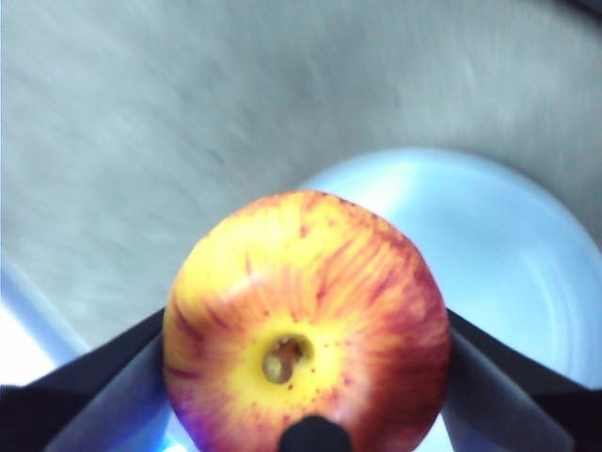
Q: Please tell me whether the surface at 497,236 or the surface at 92,59 is farther from the camera. Tell me briefly.
A: the surface at 92,59
Q: Of the two, the surface at 77,329 and the surface at 431,279, which is closest to the camera? Tell me briefly.
A: The surface at 431,279 is closer to the camera.
Q: Of the surface at 223,197 and the surface at 146,321, which one is farther from the camera? Tell me briefly.
A: That's the surface at 223,197.
Q: Taking depth into account, what's the distance between the surface at 497,236 and the surface at 223,197? Tell me briefly.
A: Around 6.7 inches, point to point.
Q: In this picture, how far from the camera is the surface at 411,341? Tell me briefly.
A: Roughly 3.9 inches.
Q: How much is the distance from the surface at 411,341 to the surface at 92,59? Tell me briefly.
A: The distance is about 11.9 inches.
